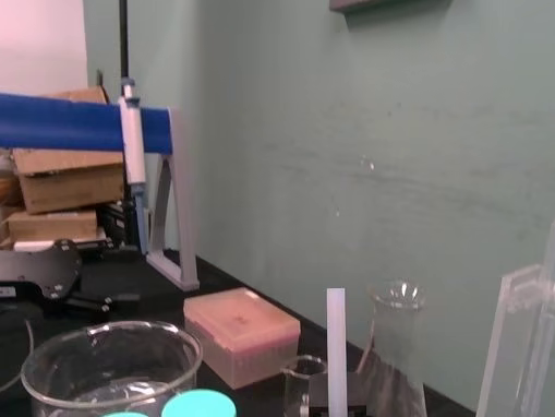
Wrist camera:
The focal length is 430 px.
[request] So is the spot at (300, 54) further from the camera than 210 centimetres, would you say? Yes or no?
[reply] no
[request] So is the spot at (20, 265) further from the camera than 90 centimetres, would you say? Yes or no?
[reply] no
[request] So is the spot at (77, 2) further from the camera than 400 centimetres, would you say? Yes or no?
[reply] no
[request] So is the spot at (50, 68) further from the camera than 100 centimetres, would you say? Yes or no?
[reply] yes
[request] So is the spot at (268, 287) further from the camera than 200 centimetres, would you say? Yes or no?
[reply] no
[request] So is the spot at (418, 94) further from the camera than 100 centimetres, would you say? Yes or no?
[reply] no
